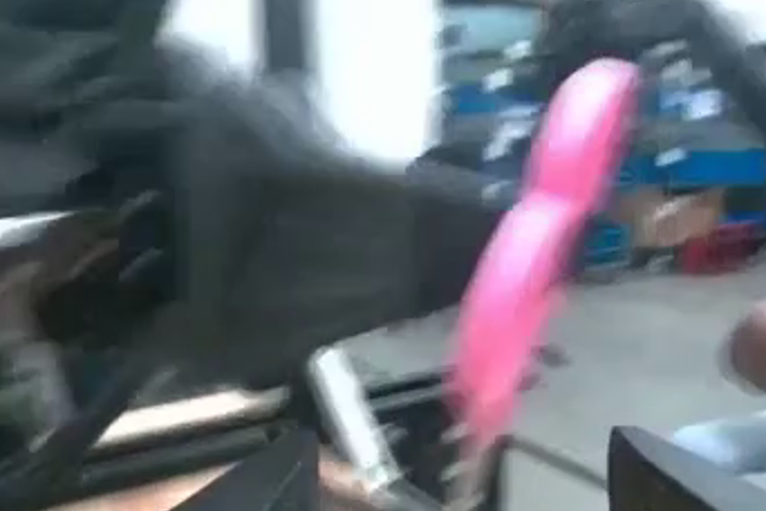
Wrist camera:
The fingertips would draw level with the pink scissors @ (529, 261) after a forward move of 2.9 cm.
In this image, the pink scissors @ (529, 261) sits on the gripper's right.
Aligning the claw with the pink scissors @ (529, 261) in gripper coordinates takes 1.1 cm right and 2.3 cm up.
